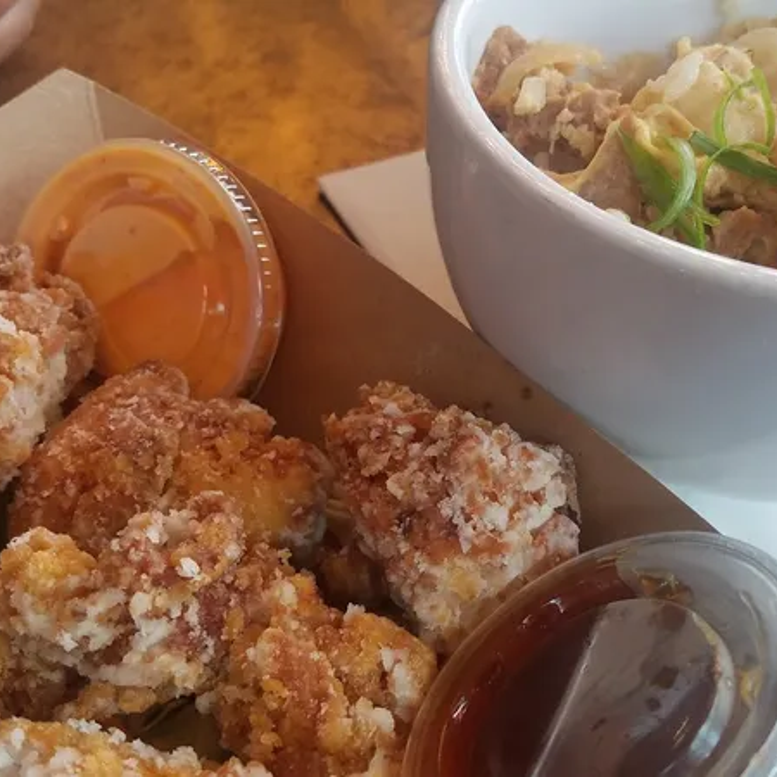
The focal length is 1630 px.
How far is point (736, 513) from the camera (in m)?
0.329
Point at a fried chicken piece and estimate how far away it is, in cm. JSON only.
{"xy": [168, 463], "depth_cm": 32.2}
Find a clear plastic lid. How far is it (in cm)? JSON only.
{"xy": [164, 259], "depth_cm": 36.3}
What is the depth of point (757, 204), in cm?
30.5
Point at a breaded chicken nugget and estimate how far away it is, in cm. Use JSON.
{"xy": [104, 617], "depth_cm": 28.7}
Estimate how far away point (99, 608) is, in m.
0.286
